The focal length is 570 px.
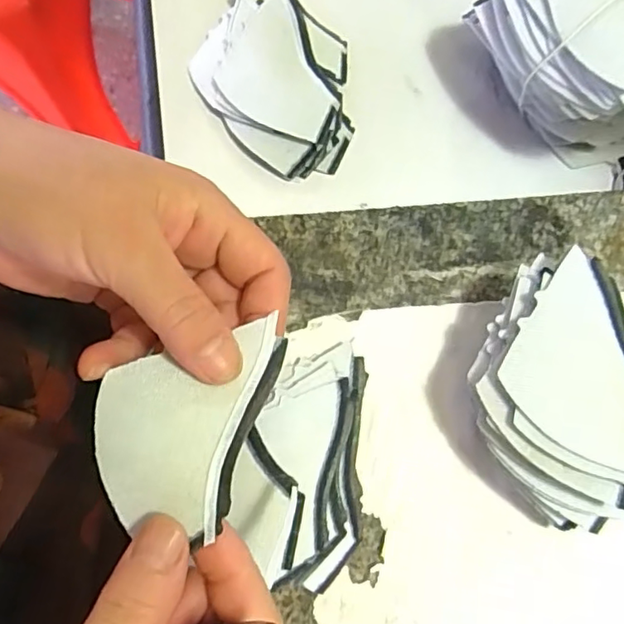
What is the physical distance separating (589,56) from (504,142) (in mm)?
77

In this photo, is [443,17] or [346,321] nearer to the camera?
[346,321]

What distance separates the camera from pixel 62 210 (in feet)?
0.617

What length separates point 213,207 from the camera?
0.219m

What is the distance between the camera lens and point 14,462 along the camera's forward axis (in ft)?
1.113

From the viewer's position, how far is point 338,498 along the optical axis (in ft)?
0.841

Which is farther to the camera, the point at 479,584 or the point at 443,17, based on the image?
the point at 443,17

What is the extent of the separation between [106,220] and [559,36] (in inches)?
9.04

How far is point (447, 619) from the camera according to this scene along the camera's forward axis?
256 millimetres

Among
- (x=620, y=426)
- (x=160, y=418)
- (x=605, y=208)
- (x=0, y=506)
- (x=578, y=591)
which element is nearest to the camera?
(x=160, y=418)

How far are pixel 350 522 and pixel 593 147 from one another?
0.253m

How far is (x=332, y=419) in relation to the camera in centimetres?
26.0

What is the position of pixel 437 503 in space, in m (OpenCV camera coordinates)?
(0.060, 0.091, 0.269)

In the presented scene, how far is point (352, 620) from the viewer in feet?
0.840

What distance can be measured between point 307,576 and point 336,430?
0.065 metres

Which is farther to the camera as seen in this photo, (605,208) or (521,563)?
(605,208)

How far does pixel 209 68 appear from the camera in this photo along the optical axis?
13.35 inches

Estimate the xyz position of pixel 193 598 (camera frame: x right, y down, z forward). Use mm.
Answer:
(-40, 98, 191)

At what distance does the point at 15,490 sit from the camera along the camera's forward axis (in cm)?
34.3

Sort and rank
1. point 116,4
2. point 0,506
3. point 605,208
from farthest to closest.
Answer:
point 116,4 → point 0,506 → point 605,208

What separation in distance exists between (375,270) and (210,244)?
0.102 meters

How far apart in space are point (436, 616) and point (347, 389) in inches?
4.36

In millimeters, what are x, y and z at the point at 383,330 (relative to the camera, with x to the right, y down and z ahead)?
(36, 9, 284)
